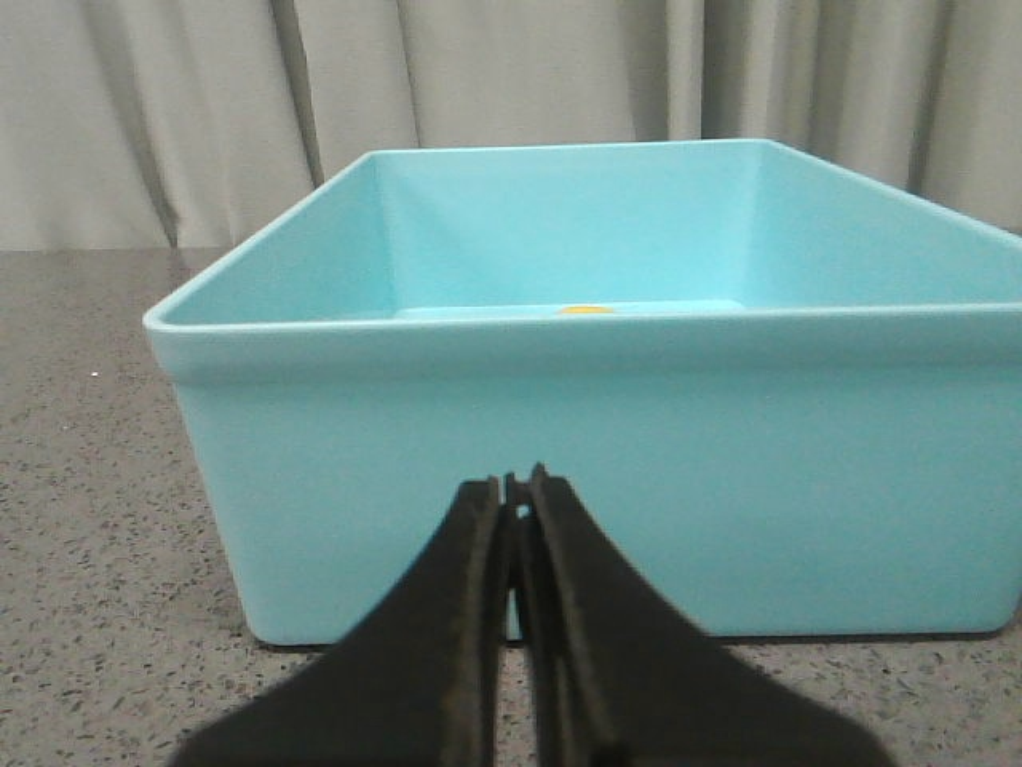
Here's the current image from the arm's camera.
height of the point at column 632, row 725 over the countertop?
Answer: 11 cm
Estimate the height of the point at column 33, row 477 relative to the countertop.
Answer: 0 cm
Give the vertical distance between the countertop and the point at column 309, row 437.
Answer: 7 cm
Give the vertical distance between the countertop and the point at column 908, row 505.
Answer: 5 cm
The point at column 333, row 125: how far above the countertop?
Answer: 10 cm
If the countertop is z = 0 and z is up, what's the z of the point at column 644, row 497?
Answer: 5 cm
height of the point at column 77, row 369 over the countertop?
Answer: 0 cm
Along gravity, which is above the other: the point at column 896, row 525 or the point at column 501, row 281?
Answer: the point at column 896, row 525
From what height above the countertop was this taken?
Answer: 16 cm
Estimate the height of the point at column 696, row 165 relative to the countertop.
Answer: 9 cm
